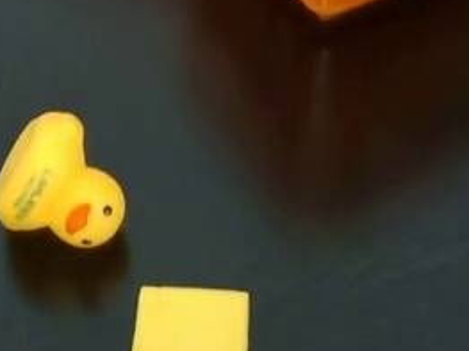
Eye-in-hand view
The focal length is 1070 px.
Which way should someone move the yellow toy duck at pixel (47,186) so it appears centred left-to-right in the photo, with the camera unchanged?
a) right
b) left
a
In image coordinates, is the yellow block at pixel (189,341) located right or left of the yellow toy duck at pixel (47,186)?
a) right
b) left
a
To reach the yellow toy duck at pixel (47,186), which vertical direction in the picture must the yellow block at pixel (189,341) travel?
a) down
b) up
b
